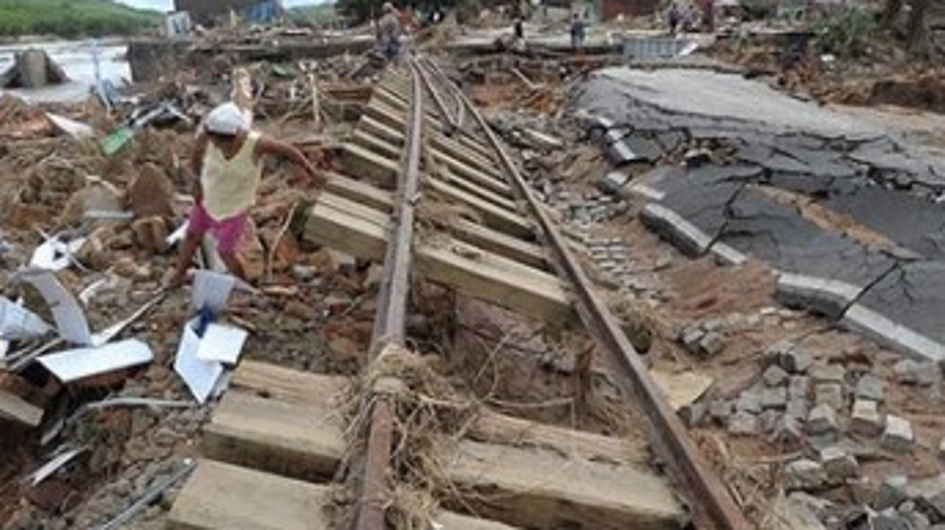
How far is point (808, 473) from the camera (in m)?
3.420
